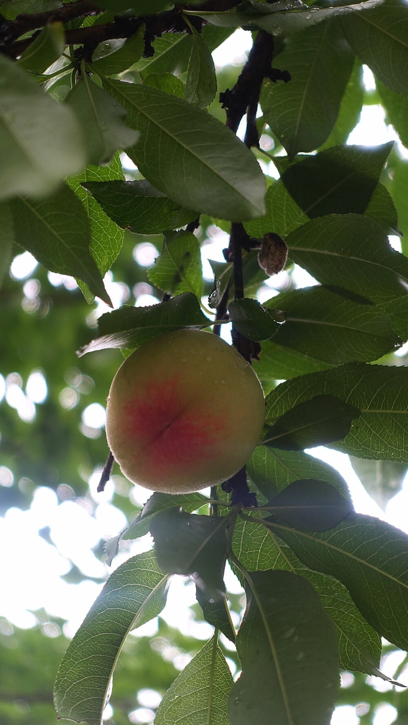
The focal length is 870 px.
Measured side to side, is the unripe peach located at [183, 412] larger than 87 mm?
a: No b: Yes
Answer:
a
